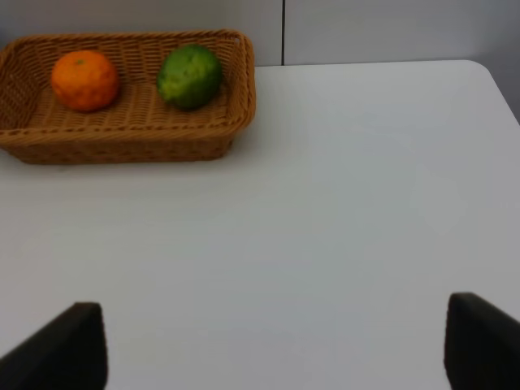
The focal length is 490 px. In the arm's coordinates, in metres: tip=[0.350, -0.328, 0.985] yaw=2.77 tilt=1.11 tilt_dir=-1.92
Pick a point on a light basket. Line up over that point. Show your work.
Light basket: pixel (123, 146)
Spot straight below the gripper: below the image
Error right in the image ≈ -0.156 m
Error up in the image ≈ 0.322 m
Image right, in the arm's axes = (cos(yaw), sin(yaw)) = (cos(2.77), sin(2.77)) = (-0.932, 0.363)
Image up, in the arm's axes = (-sin(yaw), cos(yaw)) = (-0.363, -0.932)
Move = error right × image right + error up × image up = -0.156 × (-0.932, 0.363) + 0.322 × (-0.363, -0.932) = (0.029, -0.357) m
New position = tip + move = (0.350, -0.328) + (0.029, -0.357) = (0.379, -0.685) m
Distance to move = √(0.029² + (-0.357)²) = 0.358 m
Lined up before the move (within 0.02 m)? 0.358 ≥ 0.02, so no
